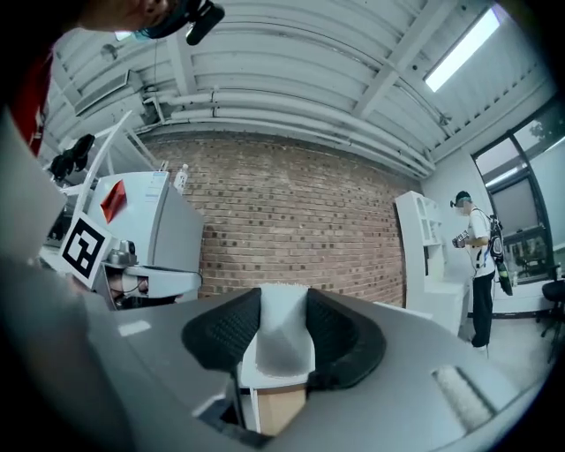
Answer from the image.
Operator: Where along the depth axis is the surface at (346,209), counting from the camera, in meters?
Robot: Roughly 1.278 m.
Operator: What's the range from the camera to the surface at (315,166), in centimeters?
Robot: Roughly 134.9 cm.
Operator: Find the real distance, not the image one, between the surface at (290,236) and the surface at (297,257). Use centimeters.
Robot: Roughly 18.0 cm.
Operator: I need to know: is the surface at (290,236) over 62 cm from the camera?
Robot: Yes.
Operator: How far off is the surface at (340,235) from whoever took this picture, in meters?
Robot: Roughly 1.186 m.
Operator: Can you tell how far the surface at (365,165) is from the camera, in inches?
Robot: Roughly 61.0 in.
